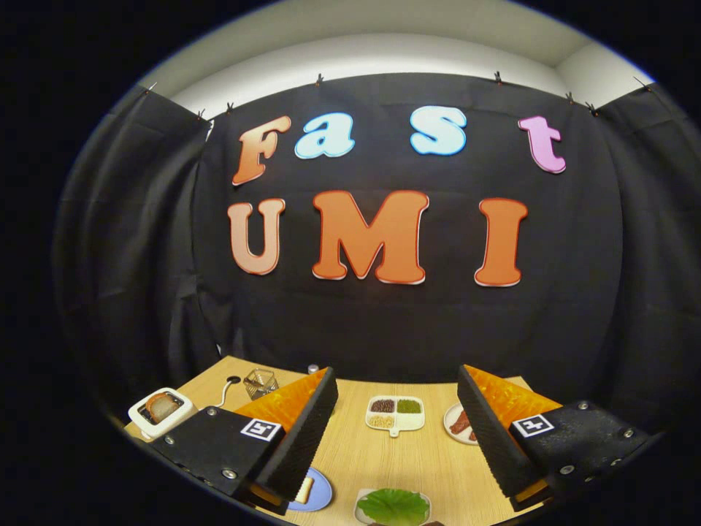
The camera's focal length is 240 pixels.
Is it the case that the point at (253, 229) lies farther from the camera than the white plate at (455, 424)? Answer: Yes
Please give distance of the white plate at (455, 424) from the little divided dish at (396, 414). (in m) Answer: Estimated: 0.154 m.
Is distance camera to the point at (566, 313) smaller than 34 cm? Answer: No
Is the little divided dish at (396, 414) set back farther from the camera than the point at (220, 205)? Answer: No
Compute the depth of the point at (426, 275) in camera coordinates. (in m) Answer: It's roughly 0.670 m from the lens.
